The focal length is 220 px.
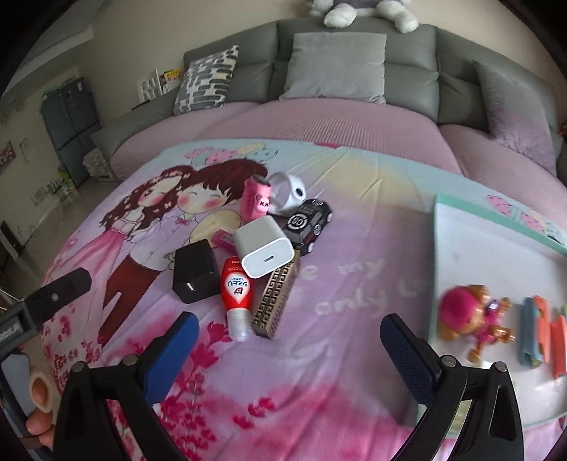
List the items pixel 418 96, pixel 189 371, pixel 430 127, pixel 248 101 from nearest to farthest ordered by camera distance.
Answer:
pixel 189 371, pixel 430 127, pixel 418 96, pixel 248 101

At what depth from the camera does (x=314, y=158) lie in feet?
1.073

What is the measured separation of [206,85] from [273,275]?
1.112m

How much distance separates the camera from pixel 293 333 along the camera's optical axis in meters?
0.159

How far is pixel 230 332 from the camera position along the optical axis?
15.7 centimetres

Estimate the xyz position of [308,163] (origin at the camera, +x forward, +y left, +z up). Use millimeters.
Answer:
(318, -32, 134)

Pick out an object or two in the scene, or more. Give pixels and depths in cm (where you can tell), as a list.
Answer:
- pink can (255, 198): 22.1 cm
- grey sofa (411, 50)
- red tube (236, 294): 17.0 cm
- black charger (195, 275): 17.5 cm
- black toy car (308, 225): 20.4 cm
- cartoon-print blanket (337, 354): 14.4 cm

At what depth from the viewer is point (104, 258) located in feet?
0.782

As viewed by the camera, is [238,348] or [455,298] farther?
[238,348]

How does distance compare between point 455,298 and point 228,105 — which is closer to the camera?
point 455,298

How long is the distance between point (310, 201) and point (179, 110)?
1186 millimetres

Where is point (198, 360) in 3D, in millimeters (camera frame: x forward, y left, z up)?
(150, 72, -89)

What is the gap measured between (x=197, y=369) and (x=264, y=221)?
139 millimetres

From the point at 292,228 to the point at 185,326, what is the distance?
0.135 m

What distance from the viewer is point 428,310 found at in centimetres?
15.2

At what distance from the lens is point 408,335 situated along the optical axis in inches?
3.11

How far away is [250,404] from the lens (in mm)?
125

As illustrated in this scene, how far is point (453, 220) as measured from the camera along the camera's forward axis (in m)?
0.201
